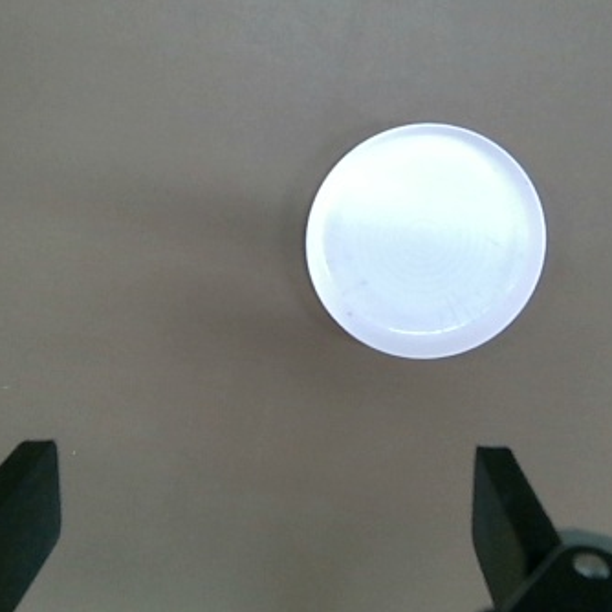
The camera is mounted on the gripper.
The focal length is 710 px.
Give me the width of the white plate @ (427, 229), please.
roughly 7.3 in

